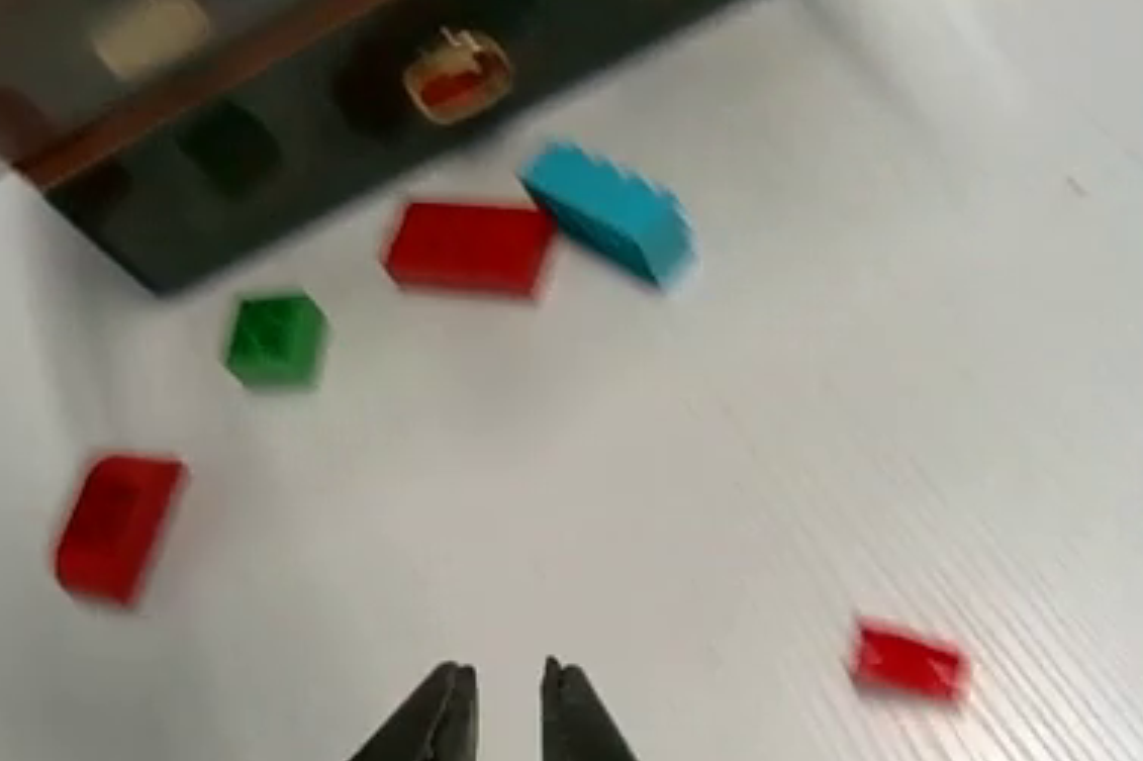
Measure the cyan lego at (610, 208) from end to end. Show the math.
Real size ≈ 7.0 cm
Edges: (532, 161), (690, 257)
Size in pixels = √((690 − 532)² + (257 − 161)²) = 185 px
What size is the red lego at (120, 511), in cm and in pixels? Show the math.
Real size ≈ 6.0 cm
Edges: (87, 595), (143, 455)
Size in pixels = √((143 − 87)² + (595 − 455)²) = 151 px
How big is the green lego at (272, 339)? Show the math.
Real size ≈ 4.0 cm
Edges: (231, 339), (325, 339)
Size in pixels = 325 − 231 = 94 px
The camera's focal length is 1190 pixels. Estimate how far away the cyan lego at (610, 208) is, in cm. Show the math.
Depth = focal length × real size ÷ size in pixels = 1190 × 7.0 ÷ 185 = 45.0 cm
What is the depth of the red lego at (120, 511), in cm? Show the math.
Depth = focal length × real size ÷ size in pixels = 1190 × 6.0 ÷ 151 = 47.3 cm
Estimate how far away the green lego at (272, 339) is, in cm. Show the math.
Depth = focal length × real size ÷ size in pixels = 1190 × 4.0 ÷ 94 = 50.6 cm
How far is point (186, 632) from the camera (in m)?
0.456
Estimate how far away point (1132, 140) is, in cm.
40.0
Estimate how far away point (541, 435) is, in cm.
43.6
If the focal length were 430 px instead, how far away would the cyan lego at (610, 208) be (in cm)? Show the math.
Depth = focal length × real size ÷ size in pixels = 430 × 7.0 ÷ 185 = 16.3 cm
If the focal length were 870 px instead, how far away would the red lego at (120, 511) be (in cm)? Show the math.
Depth = focal length × real size ÷ size in pixels = 870 × 6.0 ÷ 151 = 34.6 cm
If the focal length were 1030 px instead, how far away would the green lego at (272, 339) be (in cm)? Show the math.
Depth = focal length × real size ÷ size in pixels = 1030 × 4.0 ÷ 94 = 43.8 cm
